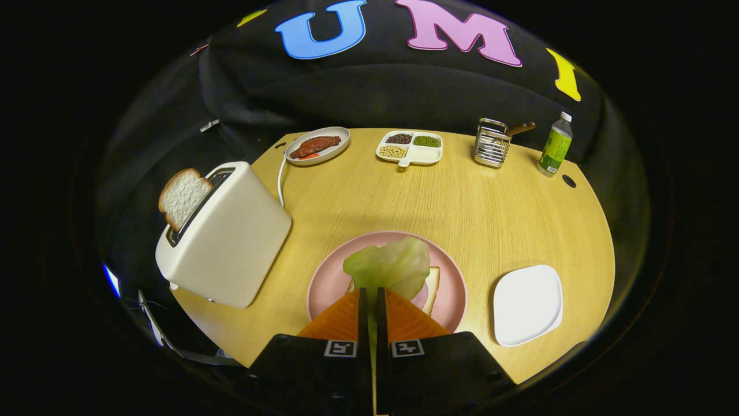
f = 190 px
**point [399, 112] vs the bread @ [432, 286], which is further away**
point [399, 112]

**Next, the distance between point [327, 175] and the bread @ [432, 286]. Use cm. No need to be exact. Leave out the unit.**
37

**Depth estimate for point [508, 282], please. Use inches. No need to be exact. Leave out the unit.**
8

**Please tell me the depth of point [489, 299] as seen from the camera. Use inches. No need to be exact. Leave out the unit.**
8

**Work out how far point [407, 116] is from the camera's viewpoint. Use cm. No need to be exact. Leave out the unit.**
55

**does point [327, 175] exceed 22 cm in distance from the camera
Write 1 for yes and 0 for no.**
1

